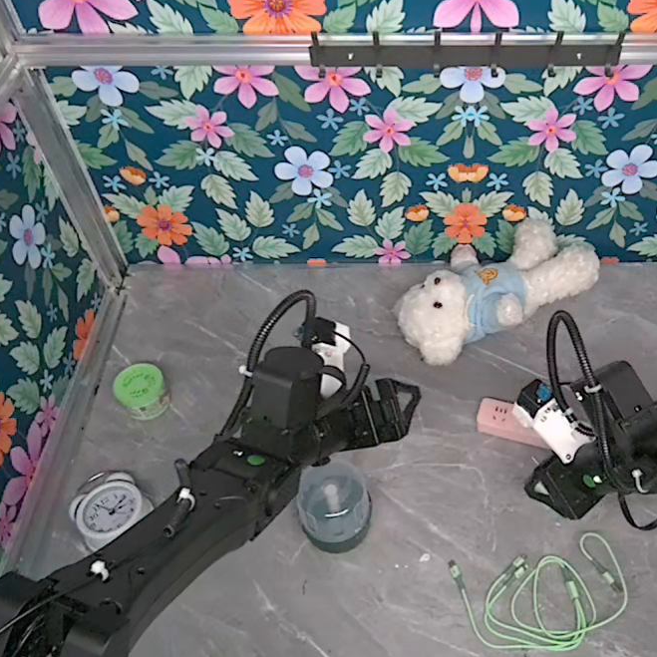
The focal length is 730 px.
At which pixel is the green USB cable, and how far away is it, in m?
(544, 604), 0.877 m
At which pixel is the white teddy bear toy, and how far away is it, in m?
(440, 311), 1.061 m
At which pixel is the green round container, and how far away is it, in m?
(140, 387), 1.020 m
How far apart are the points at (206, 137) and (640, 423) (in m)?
0.748
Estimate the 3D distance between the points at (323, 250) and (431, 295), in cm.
26.6
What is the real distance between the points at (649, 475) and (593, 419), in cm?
9.6
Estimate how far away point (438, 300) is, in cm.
106.0
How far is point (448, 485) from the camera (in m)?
0.977
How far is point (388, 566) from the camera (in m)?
0.907
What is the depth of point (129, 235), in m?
1.219
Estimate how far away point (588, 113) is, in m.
1.046
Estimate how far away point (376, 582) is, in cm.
89.7
